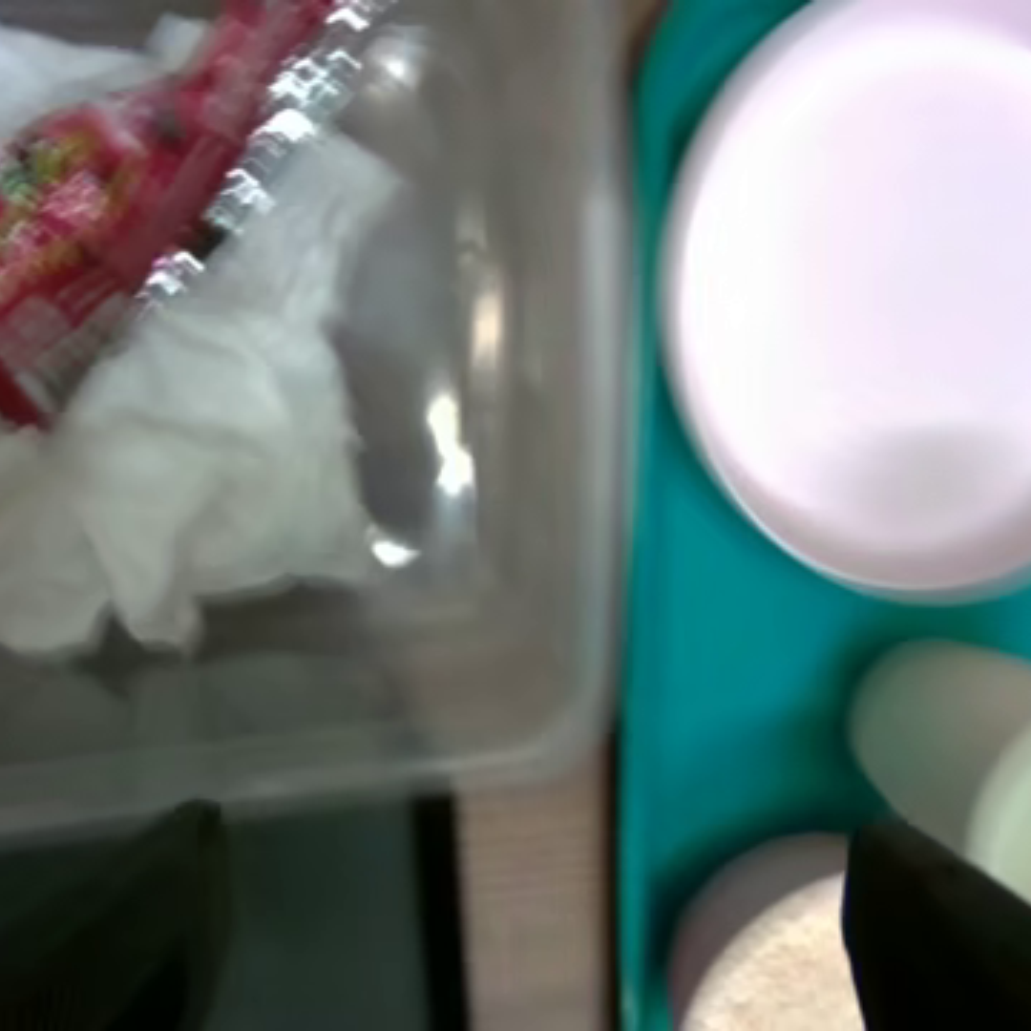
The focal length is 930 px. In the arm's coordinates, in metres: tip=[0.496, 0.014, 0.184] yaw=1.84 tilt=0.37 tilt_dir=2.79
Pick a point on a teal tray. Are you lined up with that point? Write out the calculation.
Teal tray: pixel (754, 634)
Going straight down, the gripper lands at: (401, 536)
Offset right in the image ≈ 0.115 m
Offset up in the image ≈ -0.037 m
Image right, in the arm's axes = (cos(yaw), sin(yaw)) = (cos(1.84), sin(1.84)) = (-0.266, 0.964)
Image up, in the arm's axes = (-sin(yaw), cos(yaw)) = (-0.964, -0.266)
Move = offset right * image right + offset up * image up = 0.115 * (-0.266, 0.964) + (-0.037) * (-0.964, -0.266) = (0.005, 0.121) m
Goal = tip + move = (0.496, 0.014) + (0.005, 0.121) = (0.501, 0.135) m
Length of the move = sqrt(0.005^2 + 0.121^2) = 0.121 m
Lined up (within 0.02 m)? 0.121 >= 0.02, so no
